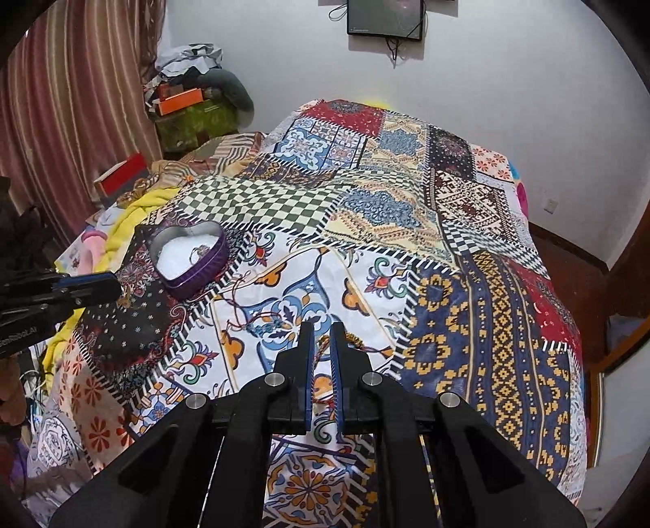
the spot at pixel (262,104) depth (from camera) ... 1.44 meters
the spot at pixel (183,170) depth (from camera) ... 0.83 meters
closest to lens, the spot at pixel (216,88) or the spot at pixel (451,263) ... the spot at pixel (451,263)
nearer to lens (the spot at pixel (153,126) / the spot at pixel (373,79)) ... the spot at pixel (373,79)
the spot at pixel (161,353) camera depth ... 0.20 meters
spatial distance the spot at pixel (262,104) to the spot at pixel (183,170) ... 0.97 meters
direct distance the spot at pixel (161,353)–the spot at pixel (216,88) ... 1.65 meters
